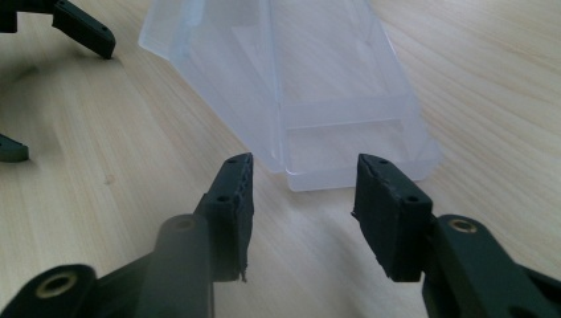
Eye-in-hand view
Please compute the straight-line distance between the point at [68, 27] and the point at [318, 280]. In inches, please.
9.4in
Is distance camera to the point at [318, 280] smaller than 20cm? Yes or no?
Yes
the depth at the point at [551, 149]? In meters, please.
0.152m
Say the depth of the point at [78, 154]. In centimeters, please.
17.2cm
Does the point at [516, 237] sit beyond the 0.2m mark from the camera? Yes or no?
No
